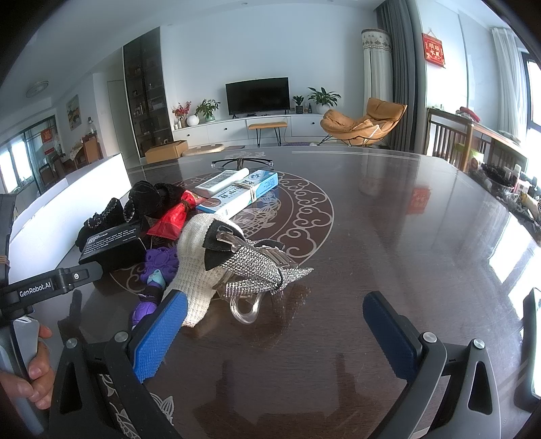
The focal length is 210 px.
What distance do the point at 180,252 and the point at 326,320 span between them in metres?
0.136

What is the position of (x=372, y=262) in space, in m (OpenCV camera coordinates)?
(0.103, 0.032, 0.201)

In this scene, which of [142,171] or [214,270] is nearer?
[214,270]

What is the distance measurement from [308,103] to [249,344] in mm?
3053

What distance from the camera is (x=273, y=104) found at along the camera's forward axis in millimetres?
2518

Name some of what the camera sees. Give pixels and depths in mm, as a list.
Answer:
- rhinestone clip [260, 267]: 124 mm

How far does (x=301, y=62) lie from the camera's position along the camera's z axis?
7.082 ft

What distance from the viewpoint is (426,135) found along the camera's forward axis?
1711 millimetres

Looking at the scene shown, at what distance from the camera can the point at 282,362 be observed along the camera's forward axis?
13.0 cm

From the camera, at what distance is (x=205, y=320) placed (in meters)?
0.161

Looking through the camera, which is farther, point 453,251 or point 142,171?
point 142,171

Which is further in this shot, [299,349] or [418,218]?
[418,218]

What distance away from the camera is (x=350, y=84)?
7.398 feet

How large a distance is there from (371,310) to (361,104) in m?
3.203

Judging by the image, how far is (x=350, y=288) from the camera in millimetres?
179

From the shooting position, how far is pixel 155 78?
7.265 feet

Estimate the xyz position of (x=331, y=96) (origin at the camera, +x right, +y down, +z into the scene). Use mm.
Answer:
(782, -1855, 2339)

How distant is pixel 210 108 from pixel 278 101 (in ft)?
3.283
